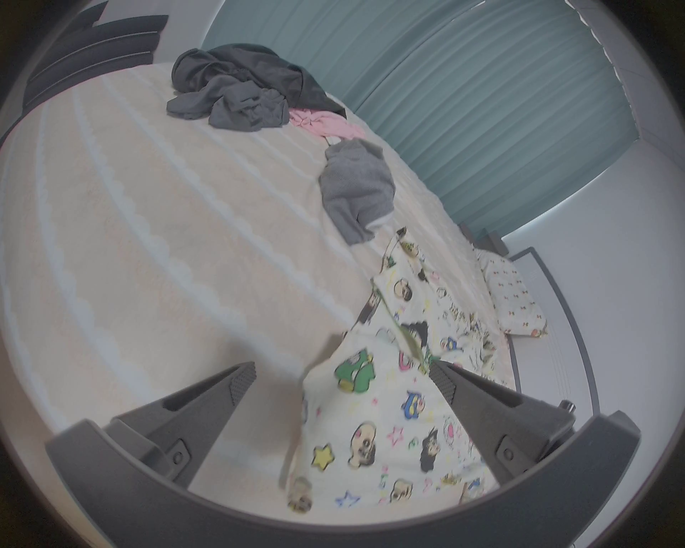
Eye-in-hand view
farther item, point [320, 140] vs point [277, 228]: point [320, 140]
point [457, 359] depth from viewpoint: 30.8 centimeters
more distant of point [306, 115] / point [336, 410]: point [306, 115]
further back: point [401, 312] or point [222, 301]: point [401, 312]
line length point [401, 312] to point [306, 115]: 49.0 centimeters
